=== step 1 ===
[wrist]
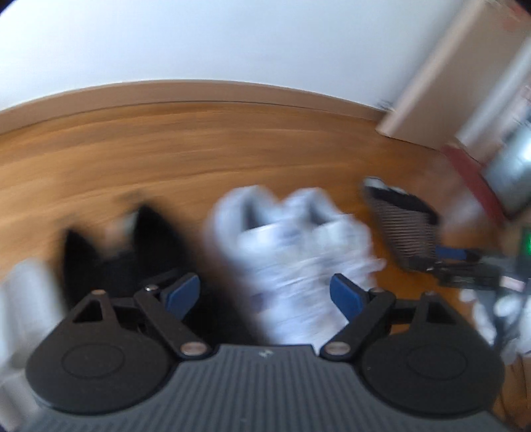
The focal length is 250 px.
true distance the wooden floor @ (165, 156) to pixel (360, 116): 748 millimeters
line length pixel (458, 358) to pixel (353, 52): 803 millimeters
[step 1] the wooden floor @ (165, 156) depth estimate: 401 millimeters
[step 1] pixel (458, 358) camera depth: 48 millimeters
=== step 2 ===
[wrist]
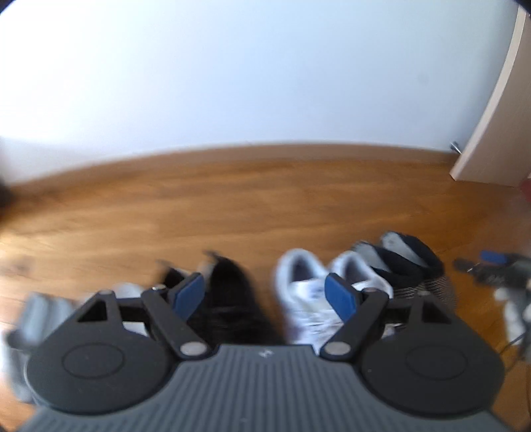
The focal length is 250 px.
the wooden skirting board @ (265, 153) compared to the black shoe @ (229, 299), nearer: The black shoe
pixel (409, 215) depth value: 548 millimeters
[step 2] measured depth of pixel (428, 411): 35 millimeters
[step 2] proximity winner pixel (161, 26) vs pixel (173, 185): Pixel (161, 26)
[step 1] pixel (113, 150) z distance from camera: 363 millimeters
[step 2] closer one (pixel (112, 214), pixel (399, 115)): Pixel (112, 214)
